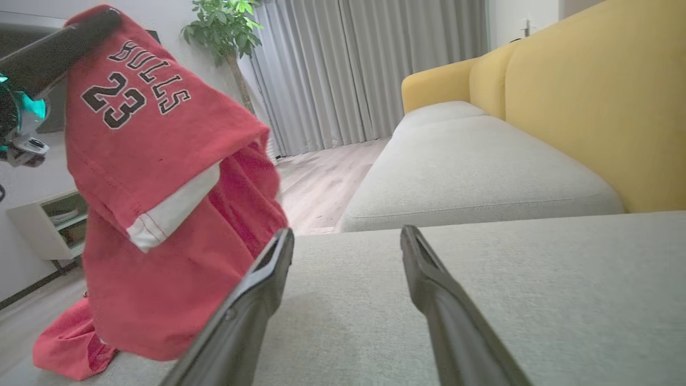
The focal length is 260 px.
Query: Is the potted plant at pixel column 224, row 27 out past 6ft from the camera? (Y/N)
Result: Y.
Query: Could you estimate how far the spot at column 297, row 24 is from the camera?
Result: About 10.9ft from the camera.
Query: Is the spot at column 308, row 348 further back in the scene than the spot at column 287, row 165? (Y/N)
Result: N.
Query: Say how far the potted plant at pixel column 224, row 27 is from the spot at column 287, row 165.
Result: roughly 5.3ft
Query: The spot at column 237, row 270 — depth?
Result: The camera is 0.7ft from the spot at column 237, row 270.
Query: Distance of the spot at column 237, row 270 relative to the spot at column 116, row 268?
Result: My estimate is 0.3ft.
